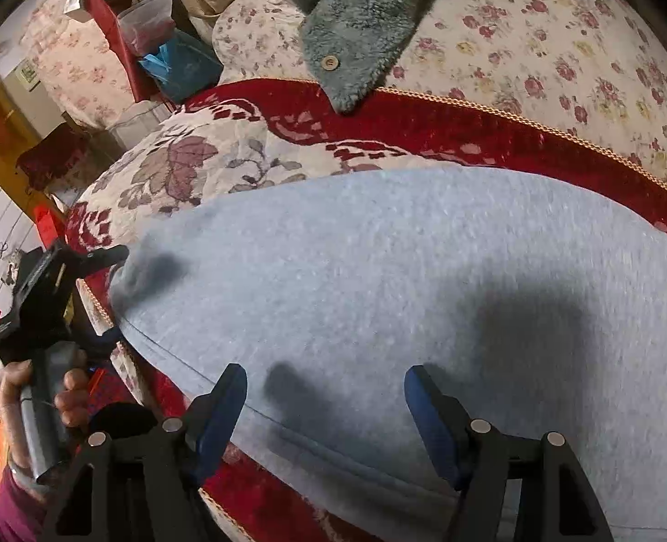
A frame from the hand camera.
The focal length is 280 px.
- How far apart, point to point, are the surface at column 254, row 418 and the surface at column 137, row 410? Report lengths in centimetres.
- 20.0 cm
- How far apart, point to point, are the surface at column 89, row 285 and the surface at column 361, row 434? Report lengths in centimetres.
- 41.9 cm
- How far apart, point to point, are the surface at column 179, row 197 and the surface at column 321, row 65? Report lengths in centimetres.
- 30.7 cm
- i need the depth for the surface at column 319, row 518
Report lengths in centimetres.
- 10.8 cm
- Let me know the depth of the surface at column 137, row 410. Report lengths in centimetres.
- 21.6 cm
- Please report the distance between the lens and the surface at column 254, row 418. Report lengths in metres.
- 0.128 m
